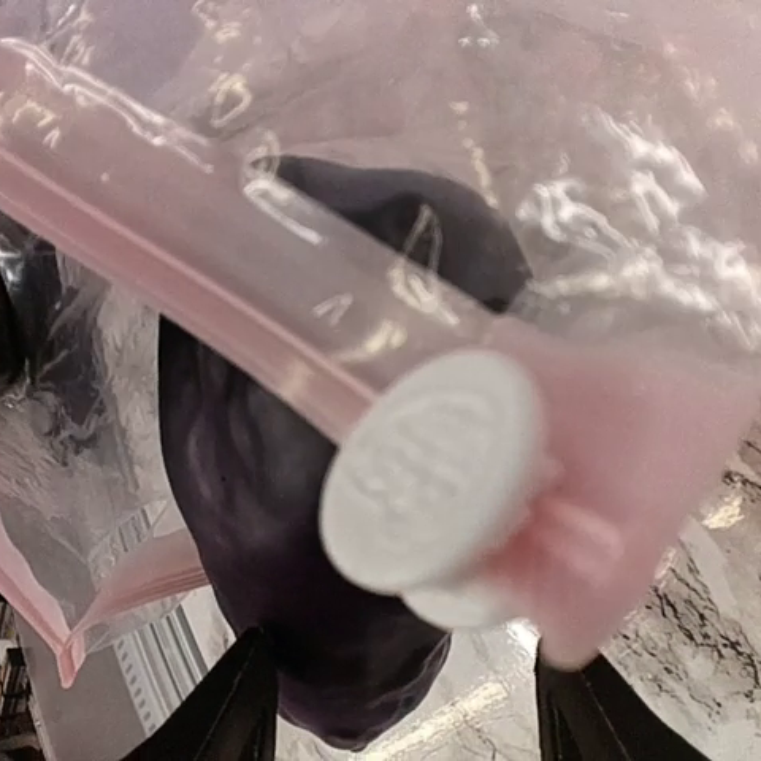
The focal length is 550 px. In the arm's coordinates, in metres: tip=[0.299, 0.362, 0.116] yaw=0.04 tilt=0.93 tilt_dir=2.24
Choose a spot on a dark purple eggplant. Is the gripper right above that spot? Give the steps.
Dark purple eggplant: pixel (281, 523)
Spot straight below the gripper: (400, 653)
Error right in the picture ~ 0.001 m
Error up in the picture ~ 0.025 m
Picture right, in the arm's axes = (cos(yaw), sin(yaw)) = (cos(0.04), sin(0.04)) = (0.999, 0.040)
Picture up, in the arm's axes = (-sin(yaw), cos(yaw)) = (-0.040, 0.999)
Move = error right * picture right + error up * picture up = 0.001 * (0.999, 0.040) + 0.025 * (-0.040, 0.999) = (0.000, 0.025) m
Target = tip + move = (0.299, 0.362) + (0.000, 0.025) = (0.299, 0.387) m
Length of the move = sqrt(0.000**2 + 0.025**2) = 0.025 m
Lined up (within 0.02 m)? 0.025 >= 0.02, so no
